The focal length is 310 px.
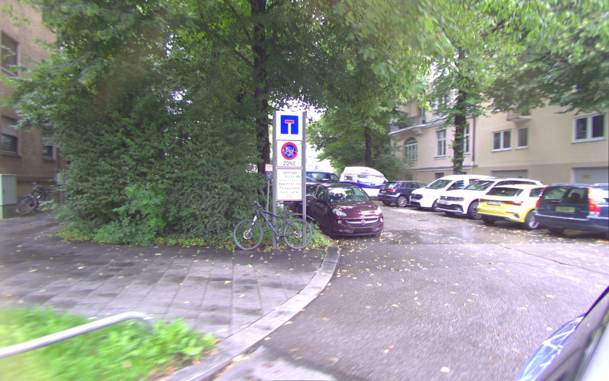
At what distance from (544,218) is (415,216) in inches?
179

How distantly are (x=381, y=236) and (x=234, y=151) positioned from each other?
4644 millimetres

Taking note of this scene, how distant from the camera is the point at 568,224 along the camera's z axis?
27.8 feet

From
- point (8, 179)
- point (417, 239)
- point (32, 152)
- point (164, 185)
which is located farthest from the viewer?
point (32, 152)

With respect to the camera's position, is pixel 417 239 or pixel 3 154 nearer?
pixel 417 239

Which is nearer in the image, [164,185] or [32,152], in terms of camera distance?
[164,185]

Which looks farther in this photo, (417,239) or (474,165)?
(474,165)

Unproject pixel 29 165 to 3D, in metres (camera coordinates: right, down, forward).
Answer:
(-10.56, -0.78, 12.26)

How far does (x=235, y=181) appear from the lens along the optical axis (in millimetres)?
7150

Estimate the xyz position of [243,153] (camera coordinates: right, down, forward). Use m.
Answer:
(-1.41, -0.81, 7.84)

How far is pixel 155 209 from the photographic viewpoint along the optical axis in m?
7.07

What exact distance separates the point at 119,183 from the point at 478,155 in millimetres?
25409

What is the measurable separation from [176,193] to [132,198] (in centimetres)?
110

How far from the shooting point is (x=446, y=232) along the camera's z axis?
9.39m

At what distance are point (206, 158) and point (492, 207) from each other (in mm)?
9463

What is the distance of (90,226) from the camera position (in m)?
7.79

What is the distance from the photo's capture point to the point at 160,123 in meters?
7.45

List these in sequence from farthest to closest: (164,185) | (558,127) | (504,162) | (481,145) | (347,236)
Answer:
(481,145)
(504,162)
(558,127)
(347,236)
(164,185)

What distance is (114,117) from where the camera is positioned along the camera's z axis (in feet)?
23.9

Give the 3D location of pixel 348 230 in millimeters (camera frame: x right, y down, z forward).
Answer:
(1322, 1164, 8691)

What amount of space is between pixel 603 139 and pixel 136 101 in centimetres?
2212

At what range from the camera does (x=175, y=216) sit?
24.0 feet

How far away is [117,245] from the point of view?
6.78 meters
